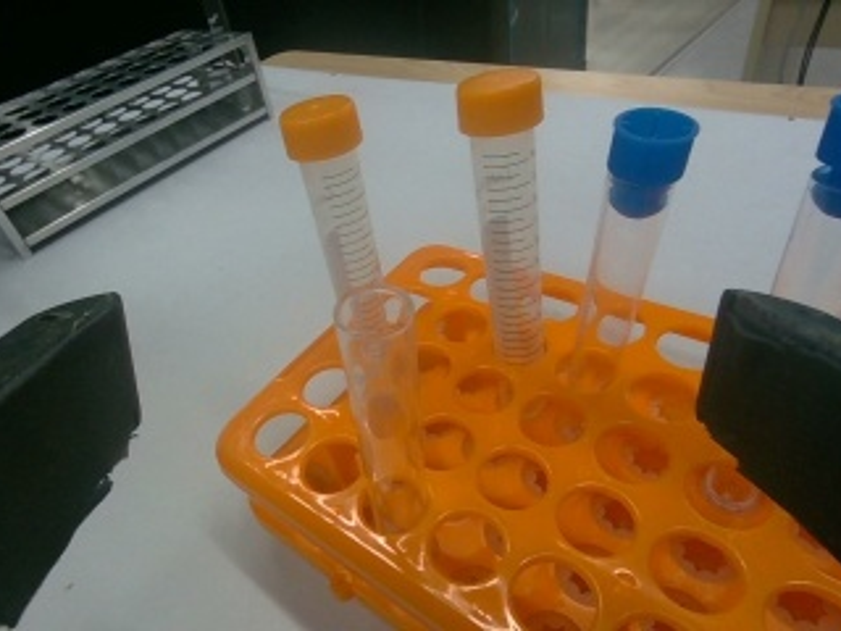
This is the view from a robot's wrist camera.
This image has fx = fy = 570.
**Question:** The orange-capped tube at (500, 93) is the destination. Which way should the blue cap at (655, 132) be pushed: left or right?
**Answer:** Left.

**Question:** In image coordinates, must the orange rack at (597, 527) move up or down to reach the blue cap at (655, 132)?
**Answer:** Up.

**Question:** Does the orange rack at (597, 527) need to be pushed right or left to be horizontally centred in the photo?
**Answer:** Left.

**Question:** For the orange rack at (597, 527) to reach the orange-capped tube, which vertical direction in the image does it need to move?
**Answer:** Up.

